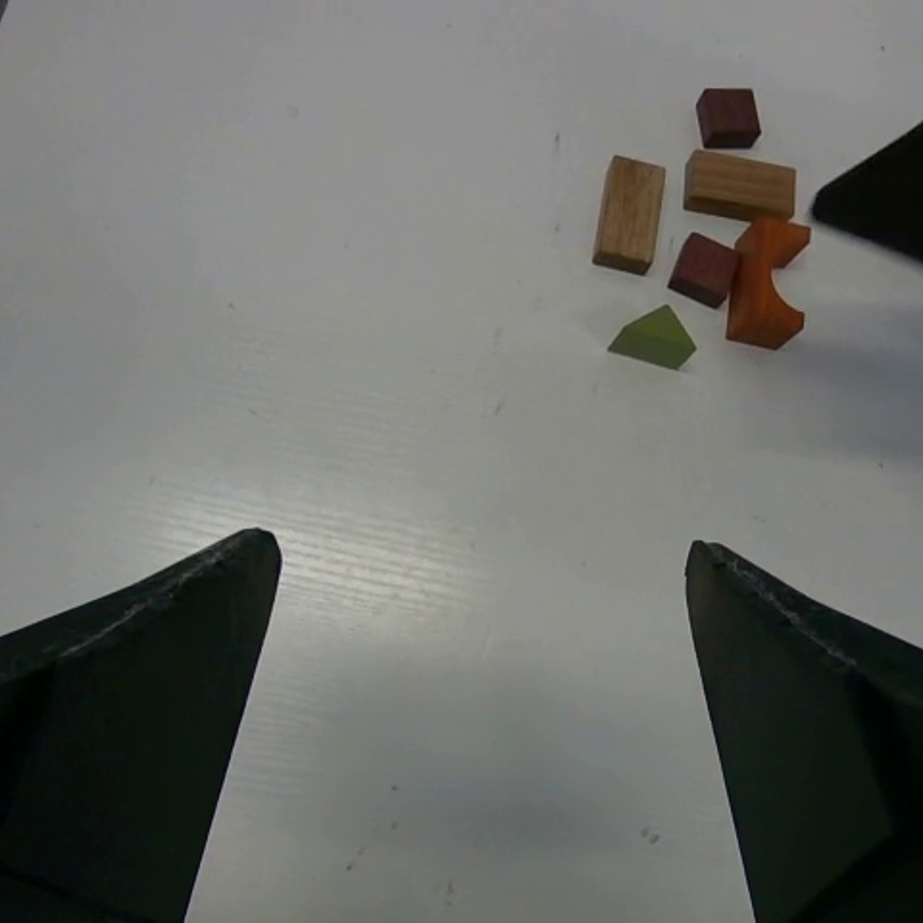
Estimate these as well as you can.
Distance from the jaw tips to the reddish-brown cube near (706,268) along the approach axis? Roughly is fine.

Close to 25 cm.

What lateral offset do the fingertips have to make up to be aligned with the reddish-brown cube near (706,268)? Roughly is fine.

Approximately 11 cm to the right.

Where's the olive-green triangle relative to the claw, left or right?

The answer is right.

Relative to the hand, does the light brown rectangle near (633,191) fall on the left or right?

right

